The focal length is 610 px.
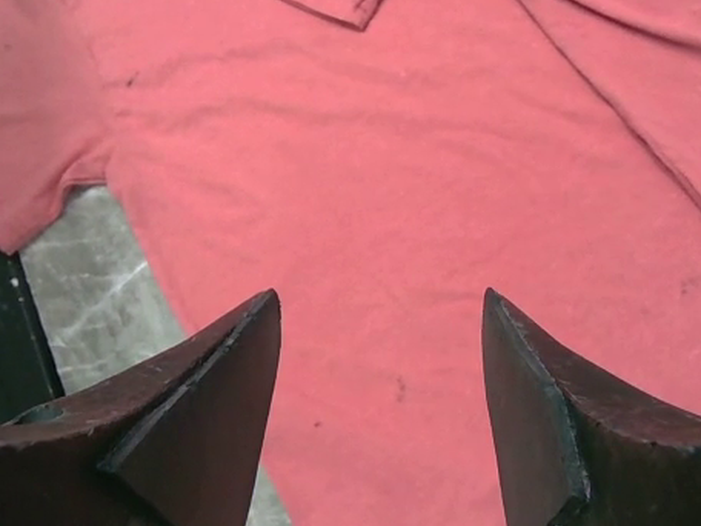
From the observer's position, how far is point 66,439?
64mm

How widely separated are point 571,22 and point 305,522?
1.133 ft

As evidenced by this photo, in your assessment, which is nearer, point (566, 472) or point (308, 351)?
point (566, 472)

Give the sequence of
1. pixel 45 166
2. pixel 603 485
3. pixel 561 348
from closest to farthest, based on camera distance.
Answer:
pixel 603 485
pixel 561 348
pixel 45 166

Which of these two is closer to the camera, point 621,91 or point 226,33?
point 621,91

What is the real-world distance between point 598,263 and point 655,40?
148mm

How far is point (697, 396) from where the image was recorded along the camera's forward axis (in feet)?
1.045

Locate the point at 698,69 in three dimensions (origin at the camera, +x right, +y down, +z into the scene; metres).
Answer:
(0.214, -0.119, 0.349)

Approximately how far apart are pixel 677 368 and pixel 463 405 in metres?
0.120

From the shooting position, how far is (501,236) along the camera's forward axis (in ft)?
1.176

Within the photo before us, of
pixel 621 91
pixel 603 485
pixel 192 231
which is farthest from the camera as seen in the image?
pixel 192 231

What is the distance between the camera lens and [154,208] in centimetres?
41.4

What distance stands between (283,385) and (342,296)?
0.208 feet

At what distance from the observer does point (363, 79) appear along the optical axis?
1.308 feet

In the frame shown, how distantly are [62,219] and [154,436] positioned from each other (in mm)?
396

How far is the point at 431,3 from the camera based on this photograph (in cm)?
39.9

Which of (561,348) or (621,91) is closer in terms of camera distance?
(561,348)

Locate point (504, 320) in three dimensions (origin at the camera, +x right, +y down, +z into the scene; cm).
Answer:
(3.1, 1.2, 12.0)

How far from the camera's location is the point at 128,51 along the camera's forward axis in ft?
1.458

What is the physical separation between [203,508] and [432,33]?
14.25 inches

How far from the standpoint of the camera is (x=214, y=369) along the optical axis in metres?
0.102

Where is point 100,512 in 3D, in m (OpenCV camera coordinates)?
(-0.026, 0.026, 0.066)

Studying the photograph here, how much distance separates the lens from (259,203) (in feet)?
1.306
